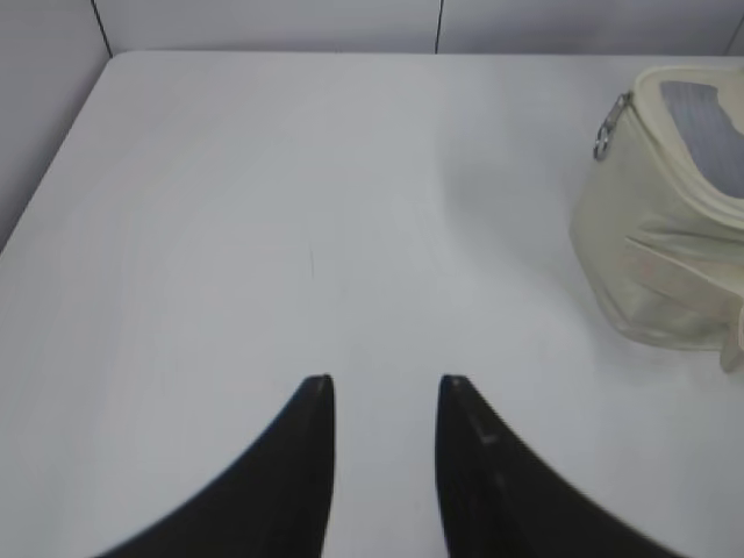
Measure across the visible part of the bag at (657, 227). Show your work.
True size: about 19.5 cm
Edge pixels: (657, 69), (657, 344)
Size in pixels = 344 - 69 = 275 px
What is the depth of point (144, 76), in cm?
63.7
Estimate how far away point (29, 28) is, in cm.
52.9
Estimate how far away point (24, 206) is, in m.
0.522
